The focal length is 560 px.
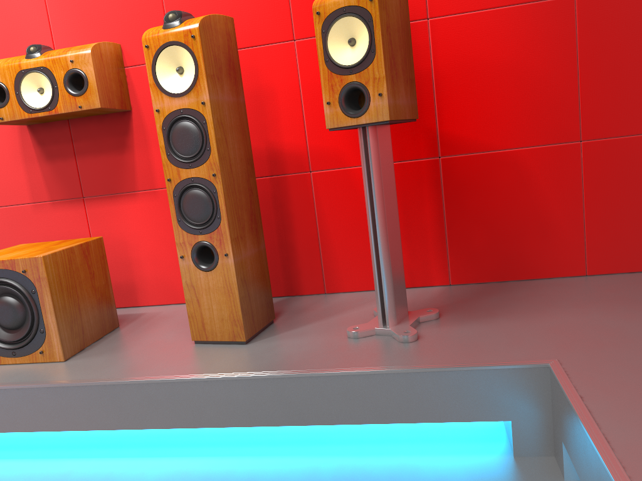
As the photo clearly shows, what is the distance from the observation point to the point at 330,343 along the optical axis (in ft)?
5.59

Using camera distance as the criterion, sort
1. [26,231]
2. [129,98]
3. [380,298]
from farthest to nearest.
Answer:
1. [26,231]
2. [129,98]
3. [380,298]

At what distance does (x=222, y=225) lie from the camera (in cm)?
172

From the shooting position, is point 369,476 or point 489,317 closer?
point 369,476

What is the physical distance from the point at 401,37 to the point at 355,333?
89 cm

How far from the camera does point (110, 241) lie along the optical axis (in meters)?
2.40

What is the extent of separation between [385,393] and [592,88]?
4.33 feet

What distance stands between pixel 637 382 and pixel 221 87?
1371 mm

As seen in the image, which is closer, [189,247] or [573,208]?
[189,247]

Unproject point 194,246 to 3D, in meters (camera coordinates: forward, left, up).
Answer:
(1.77, 0.40, -0.02)

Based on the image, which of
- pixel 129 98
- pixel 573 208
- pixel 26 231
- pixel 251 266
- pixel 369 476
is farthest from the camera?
pixel 26 231

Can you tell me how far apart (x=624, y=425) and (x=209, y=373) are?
3.40 feet

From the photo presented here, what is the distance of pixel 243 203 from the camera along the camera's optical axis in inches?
71.4

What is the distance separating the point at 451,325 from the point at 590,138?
884 mm

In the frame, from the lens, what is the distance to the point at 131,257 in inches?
94.3

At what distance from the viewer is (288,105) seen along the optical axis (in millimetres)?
2157

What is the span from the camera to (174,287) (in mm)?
2387

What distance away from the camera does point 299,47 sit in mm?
2109

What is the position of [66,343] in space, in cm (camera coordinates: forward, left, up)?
(185, 85, -34)

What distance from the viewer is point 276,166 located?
2.21m

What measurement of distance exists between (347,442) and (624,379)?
29.6 inches

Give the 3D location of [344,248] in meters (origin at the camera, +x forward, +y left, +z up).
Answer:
(2.22, -0.09, -0.03)
